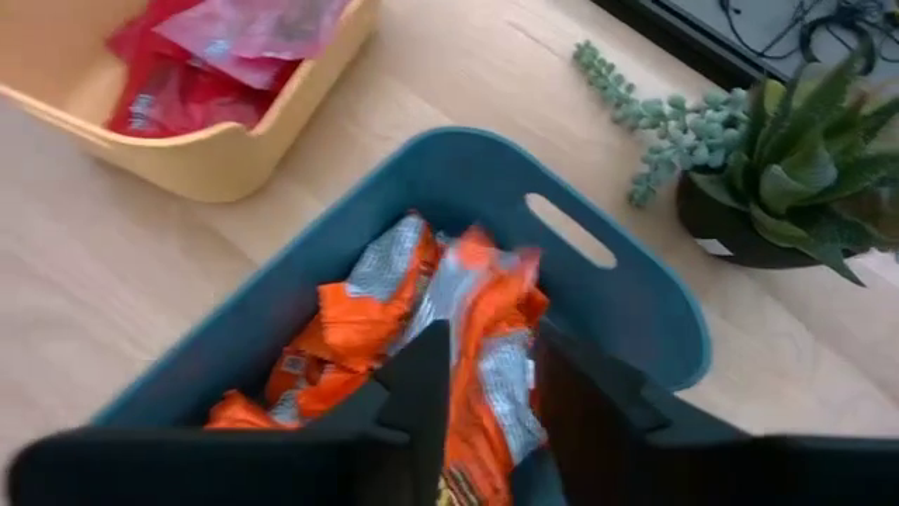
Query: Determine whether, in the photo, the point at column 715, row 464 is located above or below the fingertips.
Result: below
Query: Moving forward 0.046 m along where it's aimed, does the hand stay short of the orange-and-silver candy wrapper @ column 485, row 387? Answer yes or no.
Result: yes
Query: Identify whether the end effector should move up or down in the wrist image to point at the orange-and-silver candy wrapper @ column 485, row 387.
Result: down
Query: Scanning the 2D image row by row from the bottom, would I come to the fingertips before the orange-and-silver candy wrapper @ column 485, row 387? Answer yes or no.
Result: no
